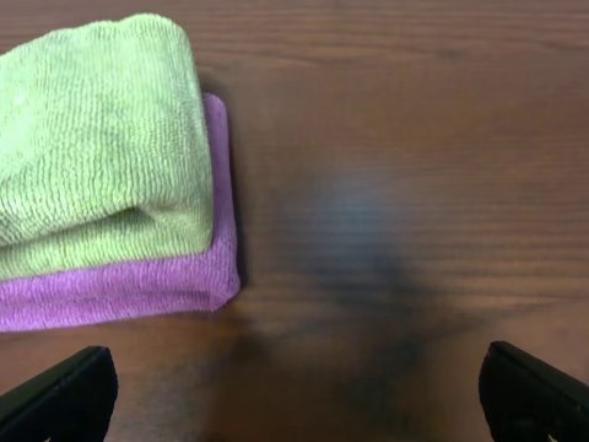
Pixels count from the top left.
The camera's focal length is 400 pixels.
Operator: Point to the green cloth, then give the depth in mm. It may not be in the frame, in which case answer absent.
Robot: [43, 147], 139 mm
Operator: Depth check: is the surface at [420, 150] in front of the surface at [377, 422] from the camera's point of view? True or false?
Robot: false
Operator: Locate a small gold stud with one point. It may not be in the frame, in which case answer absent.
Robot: absent
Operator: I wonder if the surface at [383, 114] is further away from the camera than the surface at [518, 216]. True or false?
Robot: true
